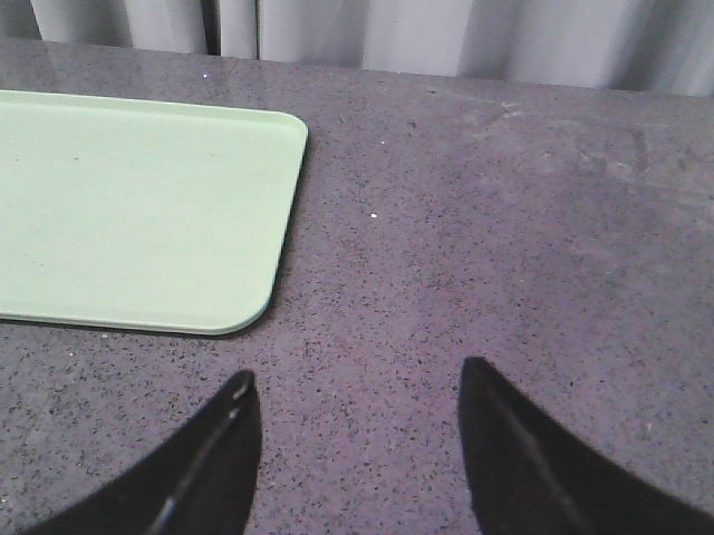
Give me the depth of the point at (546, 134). 0.541 m.
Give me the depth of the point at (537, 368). 0.344 m.
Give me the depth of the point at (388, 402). 0.321 m.
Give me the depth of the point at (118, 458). 0.290 m.
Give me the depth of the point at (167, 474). 0.075 m.
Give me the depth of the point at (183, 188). 0.450 m.
